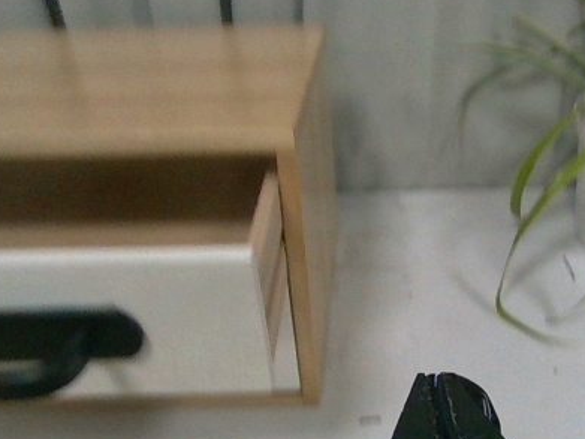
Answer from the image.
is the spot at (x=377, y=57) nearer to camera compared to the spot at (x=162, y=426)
nope
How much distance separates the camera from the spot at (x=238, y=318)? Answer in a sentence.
I'd say 25.4 cm.
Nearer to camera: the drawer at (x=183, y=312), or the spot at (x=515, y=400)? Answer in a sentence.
The drawer at (x=183, y=312) is closest.
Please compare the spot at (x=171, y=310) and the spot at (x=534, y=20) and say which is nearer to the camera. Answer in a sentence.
The closer one is the spot at (x=171, y=310).
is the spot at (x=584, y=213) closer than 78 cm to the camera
yep
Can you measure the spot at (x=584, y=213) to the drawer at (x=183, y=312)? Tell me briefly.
roughly 44.3 cm
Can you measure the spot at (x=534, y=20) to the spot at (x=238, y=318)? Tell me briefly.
Around 46.7 cm.
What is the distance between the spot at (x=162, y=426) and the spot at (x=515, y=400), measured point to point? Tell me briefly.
Looks like 25.2 cm.
